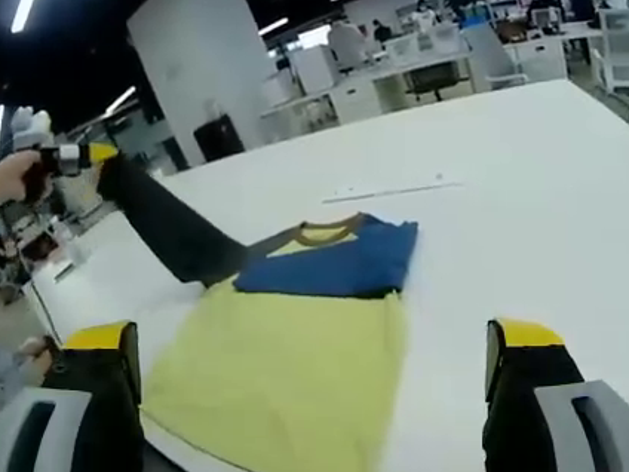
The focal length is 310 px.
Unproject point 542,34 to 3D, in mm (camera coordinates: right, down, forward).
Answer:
(1765, -1431, 1542)

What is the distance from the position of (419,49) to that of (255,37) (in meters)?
2.119

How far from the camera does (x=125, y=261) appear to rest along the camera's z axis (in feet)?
2.808

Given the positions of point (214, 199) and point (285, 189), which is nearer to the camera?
point (285, 189)

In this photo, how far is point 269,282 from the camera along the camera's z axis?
0.507m

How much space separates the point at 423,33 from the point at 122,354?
260.4 centimetres

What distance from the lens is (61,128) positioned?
386.2 cm

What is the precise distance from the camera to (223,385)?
36.0 centimetres

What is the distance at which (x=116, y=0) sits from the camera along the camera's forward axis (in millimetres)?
2161

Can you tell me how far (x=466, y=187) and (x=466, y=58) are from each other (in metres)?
1.998

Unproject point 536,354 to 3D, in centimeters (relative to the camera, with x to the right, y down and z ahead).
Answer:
(7.1, 4.1, 7.8)

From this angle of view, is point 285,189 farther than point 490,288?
Yes

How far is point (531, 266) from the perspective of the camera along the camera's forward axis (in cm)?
31.8

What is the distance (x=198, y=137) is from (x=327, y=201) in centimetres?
263.1

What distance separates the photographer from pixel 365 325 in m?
0.365

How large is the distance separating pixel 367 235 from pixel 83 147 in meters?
0.474

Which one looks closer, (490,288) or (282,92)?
(490,288)

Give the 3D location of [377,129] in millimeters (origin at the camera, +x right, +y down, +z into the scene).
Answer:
(211, -347, 984)

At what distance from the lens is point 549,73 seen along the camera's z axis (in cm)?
155.4

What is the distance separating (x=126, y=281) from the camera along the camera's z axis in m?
0.738

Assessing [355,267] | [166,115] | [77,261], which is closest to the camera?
[355,267]

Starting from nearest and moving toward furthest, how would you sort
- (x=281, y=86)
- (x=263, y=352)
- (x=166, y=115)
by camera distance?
(x=263, y=352) < (x=281, y=86) < (x=166, y=115)

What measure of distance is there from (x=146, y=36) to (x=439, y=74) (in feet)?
10.858
